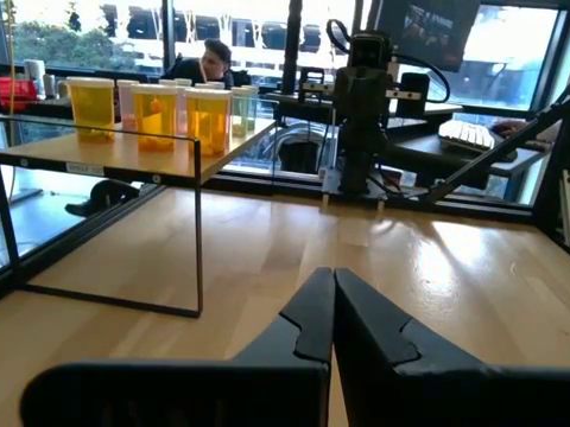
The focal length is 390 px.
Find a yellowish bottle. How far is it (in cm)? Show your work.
Location: (153, 95)
Endpoints: (135, 118), (175, 118)
Size in pixels = 175 - 135 = 40 px
Real size ≈ 3.8 cm
Distance from the camera = focal length · real size / size in pixels = 390 · 3.8 / 40 = 37.0 cm
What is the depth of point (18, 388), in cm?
26.8
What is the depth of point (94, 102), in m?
0.407
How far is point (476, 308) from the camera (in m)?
0.436
